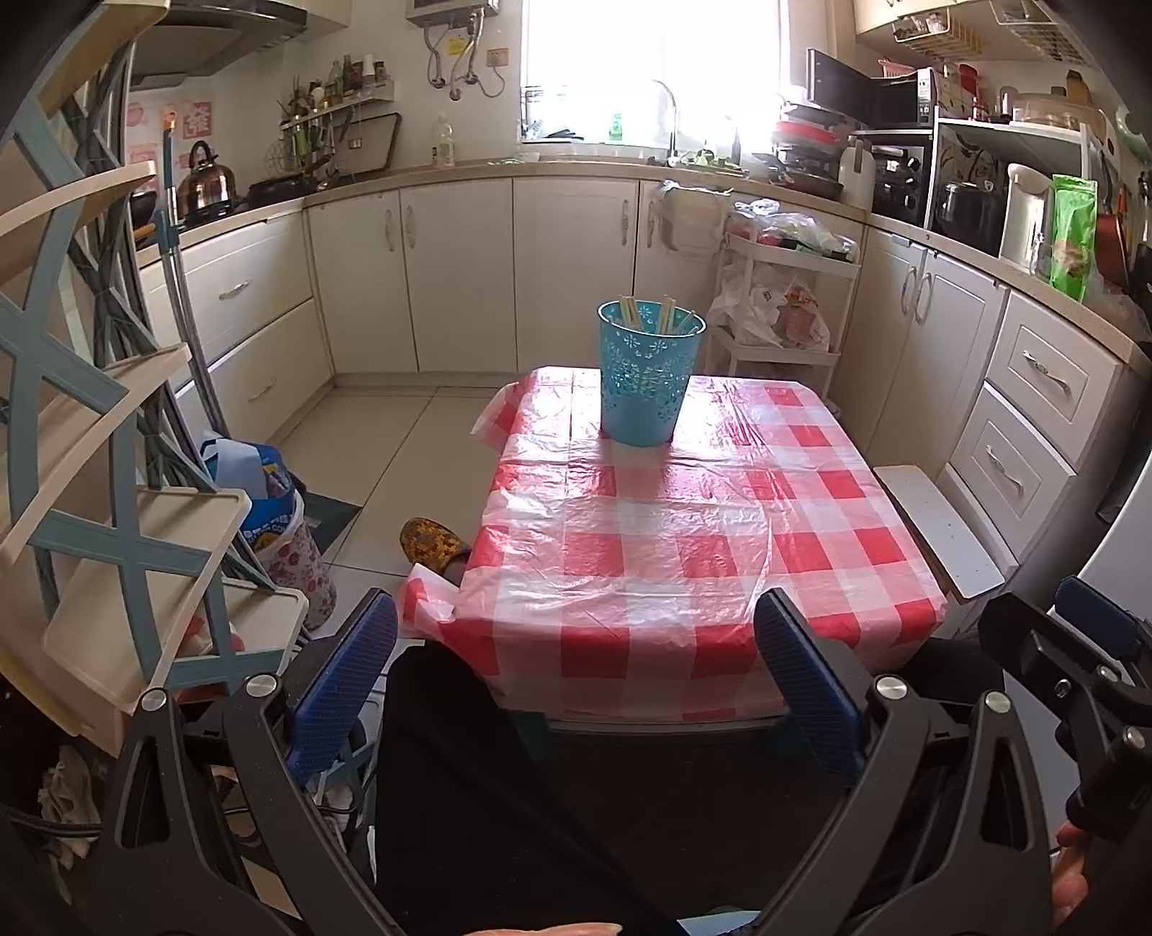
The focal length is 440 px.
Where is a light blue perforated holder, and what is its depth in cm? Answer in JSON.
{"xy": [646, 379], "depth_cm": 49.5}
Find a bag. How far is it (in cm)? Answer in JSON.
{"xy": [267, 505], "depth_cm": 59.8}
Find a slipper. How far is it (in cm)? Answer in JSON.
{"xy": [433, 544], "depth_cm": 86.0}
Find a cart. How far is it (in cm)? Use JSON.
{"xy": [786, 356], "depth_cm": 110.1}
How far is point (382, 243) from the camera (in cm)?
121.0
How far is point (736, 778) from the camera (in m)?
0.568
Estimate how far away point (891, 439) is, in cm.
101.8
